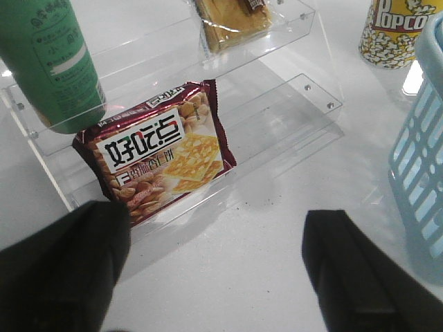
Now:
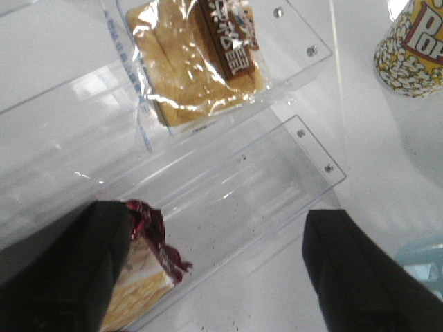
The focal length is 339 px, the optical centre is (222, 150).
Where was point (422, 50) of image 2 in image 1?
[385, 25]
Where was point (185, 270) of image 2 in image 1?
[231, 165]
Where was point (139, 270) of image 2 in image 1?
[203, 123]
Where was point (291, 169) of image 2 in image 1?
[304, 114]
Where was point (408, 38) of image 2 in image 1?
[374, 21]
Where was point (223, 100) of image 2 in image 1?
[248, 26]
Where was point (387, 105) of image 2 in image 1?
[373, 74]
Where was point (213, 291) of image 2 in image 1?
[252, 184]
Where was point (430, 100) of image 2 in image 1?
[406, 70]
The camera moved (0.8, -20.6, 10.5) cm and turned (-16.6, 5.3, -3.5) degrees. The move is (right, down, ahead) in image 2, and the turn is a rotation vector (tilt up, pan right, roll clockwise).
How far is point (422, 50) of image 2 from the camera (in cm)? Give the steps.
In image 1: (385, 25)
Lens distortion: small
Without the rotation = (385, 25) rotated by (16.6, -5.3, 3.5) degrees = (382, -83)
Shift in y = -83 - 50 = -133 px
Pixels from centre = -83 - 150 = -233 px
Depth = (focal length * move down - pixels from centre * move ahead) / shift = (339 * (-20.6) - (-233) * 10.5) / (-133) = (-6983.4 - (-2446.5)) / (-133) = -4536.9 / (-133) = 34.1 cm
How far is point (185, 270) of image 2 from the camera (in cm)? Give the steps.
In image 1: (231, 165)
Lens distortion: small
Without the rotation = (231, 165) rotated by (16.6, -5.3, 3.5) degrees = (201, 65)
Shift in y = 65 - 270 = -205 px
Pixels from centre = 65 - 150 = -85 px
Depth = (focal length * move down - pixels from centre * move ahead) / shift = (339 * (-20.6) - (-85) * 10.5) / (-205) = (-6983.4 - (-892.5)) / (-205) = -6090.9 / (-205) = 29.7 cm
